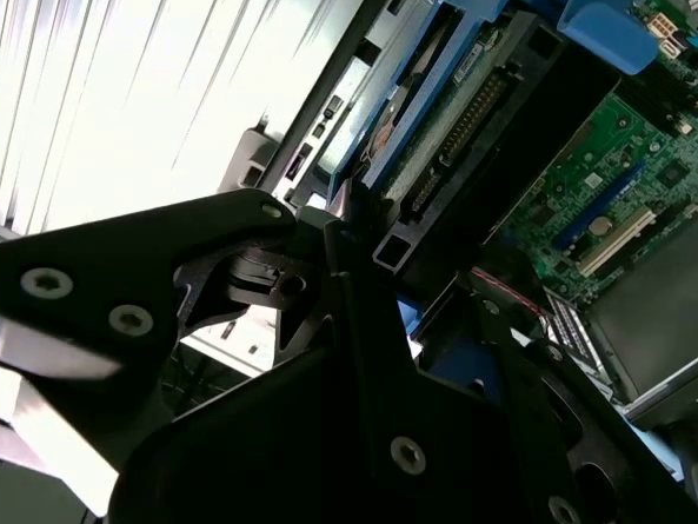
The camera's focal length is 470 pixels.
Find the distance between point (589,398) and the camera. In cm, please. Don't use digits.
Eleven centimetres
From where this photo was taken, how far away is the disk at (477,110)? In cm, please. Don't use digits.
Twelve centimetres
Compute the norm of the vector from the disk at (477,110) to point (191,423). In cm, please. Don't use digits.
Ten centimetres
Of point (73,78) and point (191,423), which one is farther from the camera?
Point (73,78)
From where this photo was taken, how far away is point (39,171)? In cm, please. Don't use digits.
Fifty centimetres
closest to cam between point (529,376) and point (683,258)?
Point (529,376)
